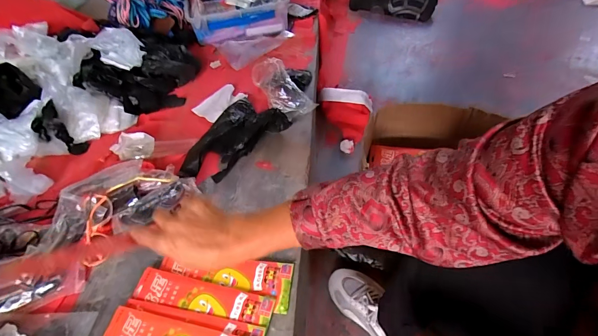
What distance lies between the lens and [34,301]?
0.597 meters

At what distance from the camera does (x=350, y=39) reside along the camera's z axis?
1599 millimetres

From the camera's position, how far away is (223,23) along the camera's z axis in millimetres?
1137

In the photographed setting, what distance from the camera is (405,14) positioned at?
5.709 ft

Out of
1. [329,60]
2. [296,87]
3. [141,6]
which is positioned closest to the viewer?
[296,87]

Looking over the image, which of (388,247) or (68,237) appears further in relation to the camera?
(68,237)

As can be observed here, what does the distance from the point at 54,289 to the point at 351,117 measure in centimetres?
91.4

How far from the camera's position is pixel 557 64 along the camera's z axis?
139.0 centimetres

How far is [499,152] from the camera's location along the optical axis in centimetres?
25.4

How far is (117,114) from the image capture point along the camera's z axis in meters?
0.918

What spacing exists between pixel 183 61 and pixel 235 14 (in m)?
0.271

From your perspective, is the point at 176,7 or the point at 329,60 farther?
the point at 329,60

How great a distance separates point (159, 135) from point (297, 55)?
546 mm

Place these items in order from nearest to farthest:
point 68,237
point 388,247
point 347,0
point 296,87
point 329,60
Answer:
point 388,247 → point 68,237 → point 296,87 → point 329,60 → point 347,0

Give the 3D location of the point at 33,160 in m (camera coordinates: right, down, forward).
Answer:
(-0.667, -0.020, 0.839)

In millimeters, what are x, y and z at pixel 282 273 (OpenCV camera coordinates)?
(-29, 188, 597)

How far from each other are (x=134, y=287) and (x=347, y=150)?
69.6 centimetres

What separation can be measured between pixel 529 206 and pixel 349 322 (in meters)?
0.563

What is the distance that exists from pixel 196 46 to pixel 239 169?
2.201ft

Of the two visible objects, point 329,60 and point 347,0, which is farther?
point 347,0

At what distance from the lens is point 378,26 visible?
66.70 inches

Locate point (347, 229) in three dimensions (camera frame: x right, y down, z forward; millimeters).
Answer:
(51, 65, 353)

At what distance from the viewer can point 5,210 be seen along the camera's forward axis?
2.263 ft
